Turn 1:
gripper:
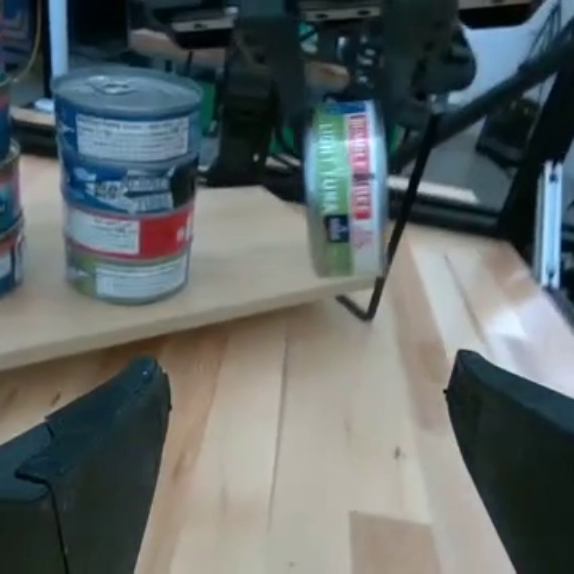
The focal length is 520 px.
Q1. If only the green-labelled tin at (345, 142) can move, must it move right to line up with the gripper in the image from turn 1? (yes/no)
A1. No

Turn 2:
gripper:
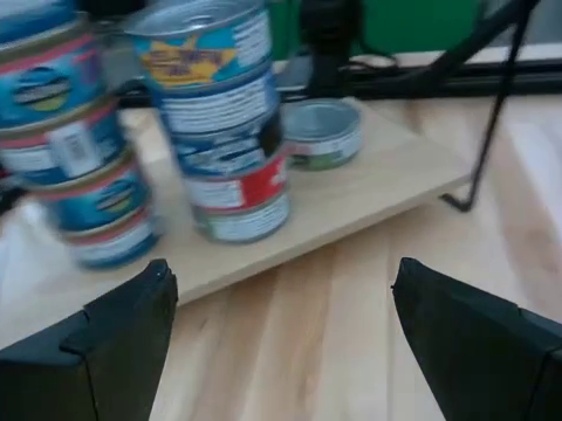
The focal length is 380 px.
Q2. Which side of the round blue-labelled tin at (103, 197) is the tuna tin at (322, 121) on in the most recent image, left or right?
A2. Right

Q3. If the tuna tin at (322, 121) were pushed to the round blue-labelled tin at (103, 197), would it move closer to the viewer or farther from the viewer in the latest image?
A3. Closer

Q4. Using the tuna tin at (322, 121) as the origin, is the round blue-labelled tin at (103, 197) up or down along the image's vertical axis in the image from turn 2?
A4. Down

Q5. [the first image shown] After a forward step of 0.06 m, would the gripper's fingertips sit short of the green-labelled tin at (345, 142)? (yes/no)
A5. Yes

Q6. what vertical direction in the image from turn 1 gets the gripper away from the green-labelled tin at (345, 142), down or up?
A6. Down

